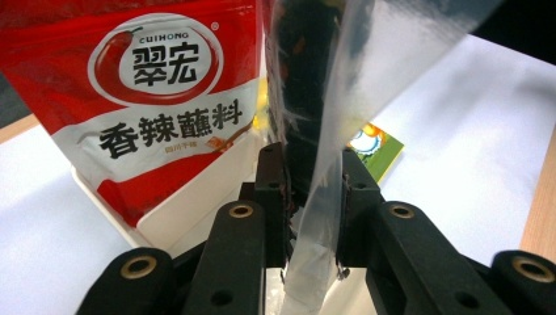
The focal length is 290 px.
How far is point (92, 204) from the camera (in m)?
0.282
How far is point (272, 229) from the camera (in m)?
0.081
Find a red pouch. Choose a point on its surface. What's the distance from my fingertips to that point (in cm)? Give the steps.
Where the fingertips would meet: pixel (302, 176), depth ≈ 11.4 cm
Red pouch: pixel (131, 72), depth ≈ 17.7 cm
Forward = object depth − fingertip depth = 17.7 − 11.4 = 6.3 cm
Right of the fingertips ≈ -10.1 cm
Down from the fingertips ≈ -6.1 cm
Straight-line distance = √(forward² + right² + down²) = √(6.3² + (-10.1)² + (-6.1)²) = 13.4 cm
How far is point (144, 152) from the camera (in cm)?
22.0
